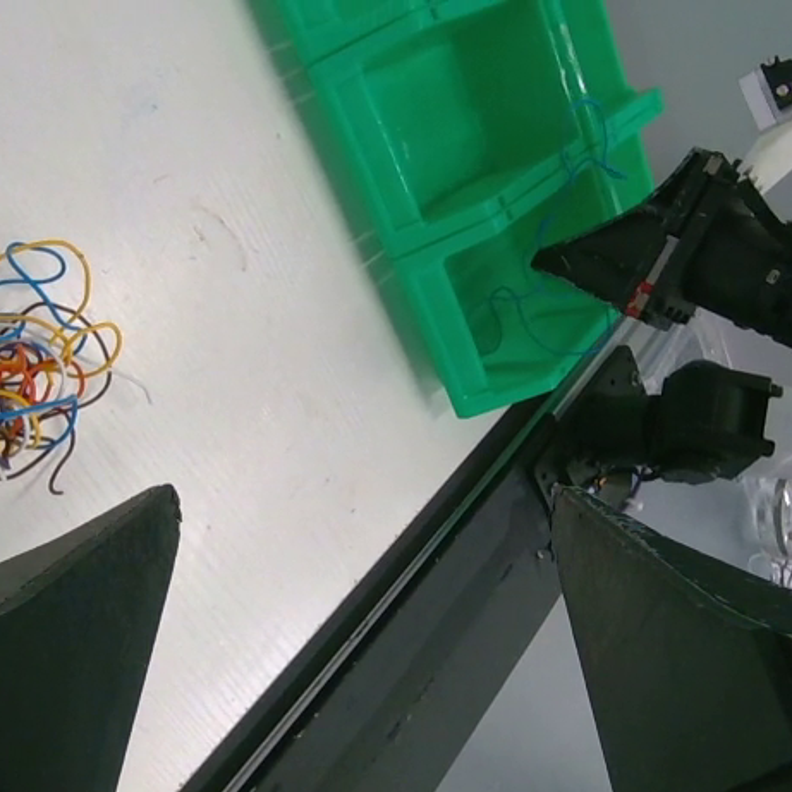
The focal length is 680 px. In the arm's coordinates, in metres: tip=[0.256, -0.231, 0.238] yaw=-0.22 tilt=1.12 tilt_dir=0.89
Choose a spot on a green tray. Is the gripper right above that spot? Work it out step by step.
Green tray: at (447, 110)
Spot straight below the gripper: (43, 478)
Error right in the image ~ 0.268 m
Error up in the image ~ 0.266 m
Image right, in the arm's axes = (cos(yaw), sin(yaw)) = (cos(-0.22), sin(-0.22)) = (0.976, -0.218)
Image up, in the arm's axes = (-sin(yaw), cos(yaw)) = (0.218, 0.976)
Move = error right * image right + error up * image up = 0.268 * (0.976, -0.218) + 0.266 * (0.218, 0.976) = (0.320, 0.201) m
New position = tip + move = (0.256, -0.231) + (0.320, 0.201) = (0.576, -0.030) m
Length of the move = sqrt(0.320**2 + 0.201**2) = 0.378 m
Lined up (within 0.02 m)? 0.378 >= 0.02, so no
